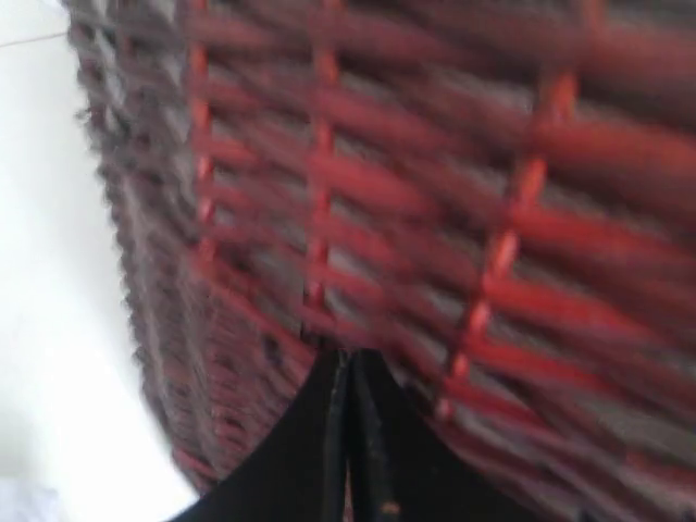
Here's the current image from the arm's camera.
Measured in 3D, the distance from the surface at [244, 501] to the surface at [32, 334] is 0.370 m.
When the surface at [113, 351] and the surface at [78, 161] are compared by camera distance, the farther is the surface at [78, 161].
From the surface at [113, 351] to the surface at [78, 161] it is 0.245 m.
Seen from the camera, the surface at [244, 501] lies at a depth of 0.064 m.
